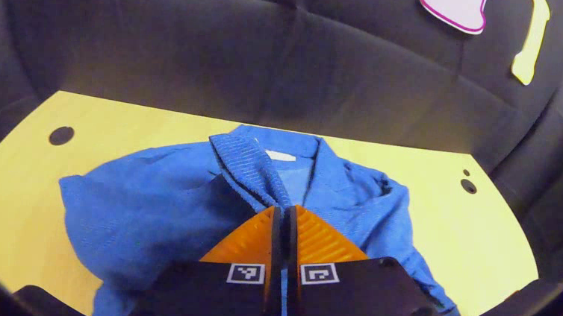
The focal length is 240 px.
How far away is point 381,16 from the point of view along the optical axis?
28.6 cm

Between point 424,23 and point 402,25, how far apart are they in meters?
0.045

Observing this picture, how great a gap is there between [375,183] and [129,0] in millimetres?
550

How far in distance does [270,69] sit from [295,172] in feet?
0.649

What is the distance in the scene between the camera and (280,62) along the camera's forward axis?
0.356 metres

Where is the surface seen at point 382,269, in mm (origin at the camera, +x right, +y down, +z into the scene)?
(36, 48, 73)

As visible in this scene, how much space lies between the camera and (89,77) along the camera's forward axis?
13.65 inches

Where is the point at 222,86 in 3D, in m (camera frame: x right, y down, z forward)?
(-0.103, -0.139, 0.390)

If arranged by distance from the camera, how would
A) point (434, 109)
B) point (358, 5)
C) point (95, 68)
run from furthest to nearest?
point (434, 109)
point (95, 68)
point (358, 5)

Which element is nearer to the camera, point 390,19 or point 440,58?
point 390,19

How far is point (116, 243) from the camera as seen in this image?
201 mm

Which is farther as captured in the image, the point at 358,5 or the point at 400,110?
the point at 400,110

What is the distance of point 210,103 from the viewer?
1.382ft

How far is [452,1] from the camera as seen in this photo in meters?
0.239

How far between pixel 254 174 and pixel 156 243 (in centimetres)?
15.3

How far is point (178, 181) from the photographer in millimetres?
304

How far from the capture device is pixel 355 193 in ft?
1.251

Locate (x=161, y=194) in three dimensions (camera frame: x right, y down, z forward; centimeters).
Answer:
(-15.1, 5.8, 27.5)

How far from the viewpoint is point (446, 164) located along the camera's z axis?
0.512 m

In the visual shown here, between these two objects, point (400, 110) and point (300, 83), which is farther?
point (400, 110)

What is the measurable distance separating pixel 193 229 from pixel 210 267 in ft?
0.599

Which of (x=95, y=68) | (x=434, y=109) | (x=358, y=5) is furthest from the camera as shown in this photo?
(x=434, y=109)

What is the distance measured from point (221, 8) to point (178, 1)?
7.1 cm
